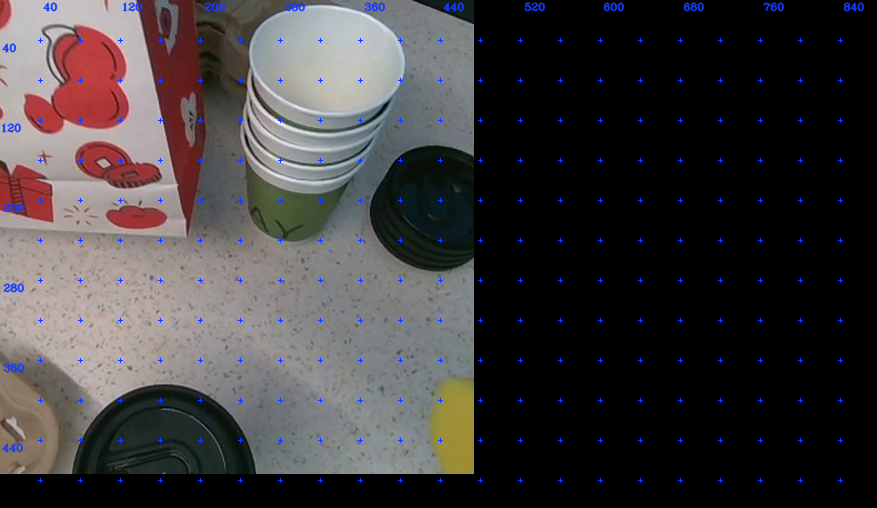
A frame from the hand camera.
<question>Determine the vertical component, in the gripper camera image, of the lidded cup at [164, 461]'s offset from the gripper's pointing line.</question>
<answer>You need 14.2 cm down.</answer>
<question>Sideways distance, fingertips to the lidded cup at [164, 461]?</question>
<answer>Maybe 0.5 cm to the left.</answer>
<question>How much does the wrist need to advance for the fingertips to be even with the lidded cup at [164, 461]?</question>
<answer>9.9 cm along the approach axis.</answer>
